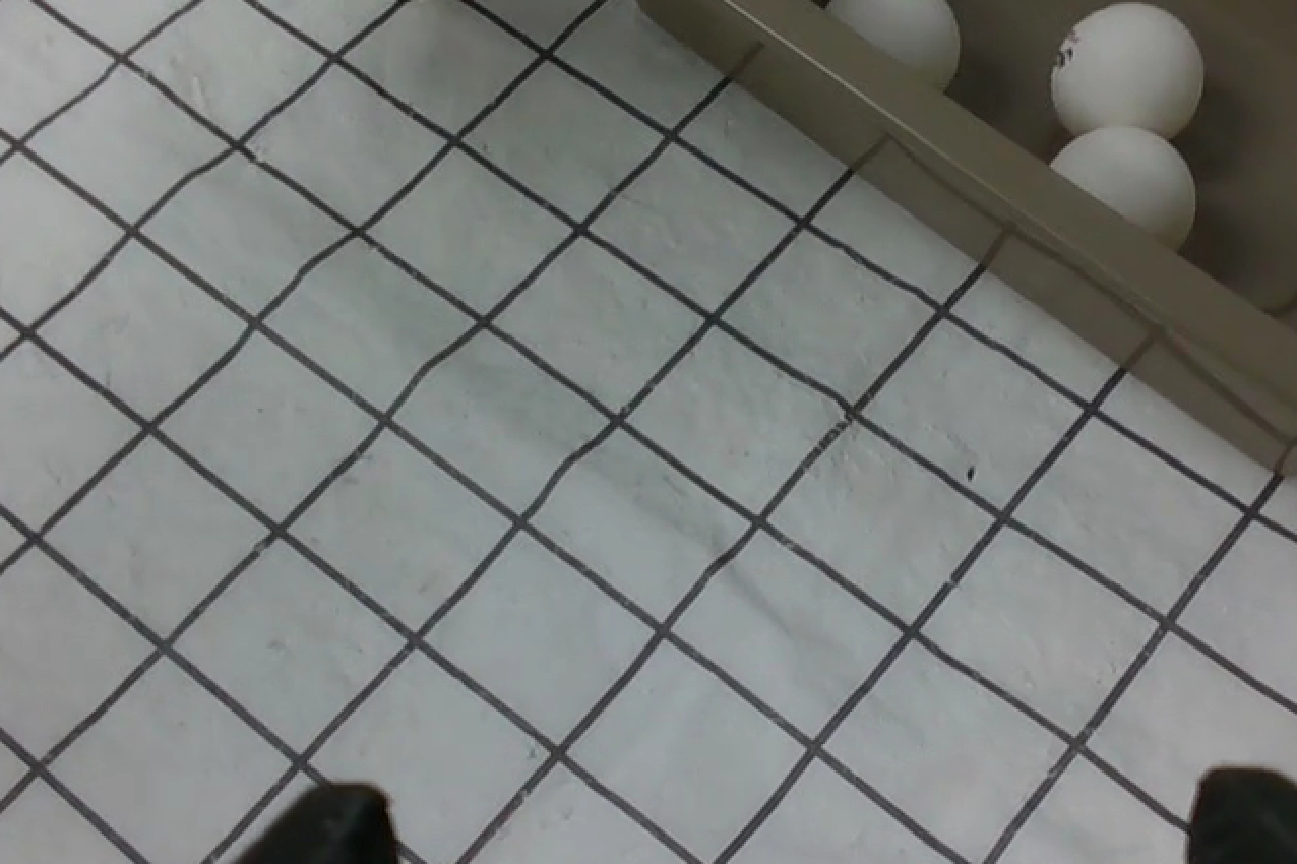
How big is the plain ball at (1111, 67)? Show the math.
Physical size ≈ 4.0 cm
Endpoints: (1056, 64), (1202, 74)
Size in the image = √((1202 - 1056)² + (74 - 64)²) = 146 px
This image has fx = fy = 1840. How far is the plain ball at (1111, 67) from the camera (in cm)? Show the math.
Distance = focal length × physical size / size in the image = 1840 × 4.0 / 146 = 50.4 cm
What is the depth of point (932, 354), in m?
0.488
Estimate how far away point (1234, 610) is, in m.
0.454
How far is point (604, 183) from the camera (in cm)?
51.6
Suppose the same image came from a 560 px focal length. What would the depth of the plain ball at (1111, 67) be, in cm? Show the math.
Distance = focal length × physical size / size in the image = 560 × 4.0 / 146 = 15.3 cm
